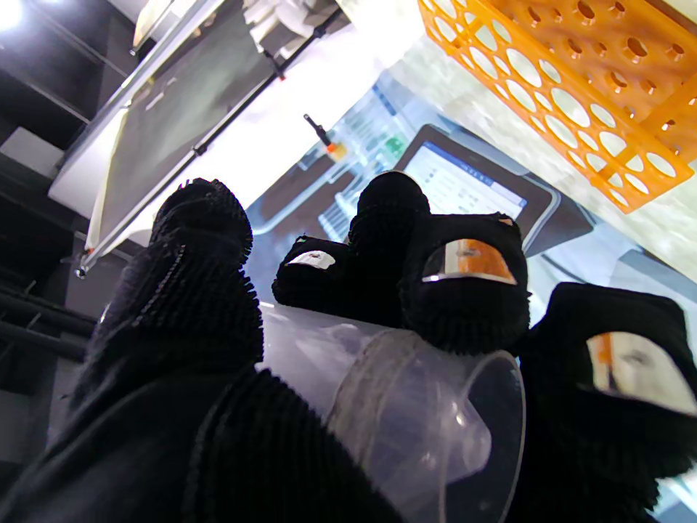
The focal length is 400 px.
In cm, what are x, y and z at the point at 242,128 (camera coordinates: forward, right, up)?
(151.7, -39.8, 50.2)

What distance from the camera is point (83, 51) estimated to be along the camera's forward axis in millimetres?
4003

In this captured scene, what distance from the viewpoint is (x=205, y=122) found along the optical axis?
5.339ft

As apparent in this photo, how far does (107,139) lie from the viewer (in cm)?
302.9

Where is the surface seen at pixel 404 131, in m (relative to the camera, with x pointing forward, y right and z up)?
(0.999, 0.142, 0.328)

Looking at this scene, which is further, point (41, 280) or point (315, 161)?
point (41, 280)

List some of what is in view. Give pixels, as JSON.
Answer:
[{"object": "uncapped tube", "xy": [425, 428]}]

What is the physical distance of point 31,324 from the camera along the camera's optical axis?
2.391 m

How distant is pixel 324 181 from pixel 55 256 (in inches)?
110.26

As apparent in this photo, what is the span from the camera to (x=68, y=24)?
12.692 ft

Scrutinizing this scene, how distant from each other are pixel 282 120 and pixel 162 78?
5.345ft

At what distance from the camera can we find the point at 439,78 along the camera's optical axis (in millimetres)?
640

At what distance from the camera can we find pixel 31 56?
3793mm

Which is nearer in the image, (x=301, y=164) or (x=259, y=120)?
(x=301, y=164)

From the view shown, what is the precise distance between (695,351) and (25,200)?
3.592 metres

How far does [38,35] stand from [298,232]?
14.435 feet

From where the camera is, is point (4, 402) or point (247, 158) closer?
point (247, 158)

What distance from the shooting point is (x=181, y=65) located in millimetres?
2448
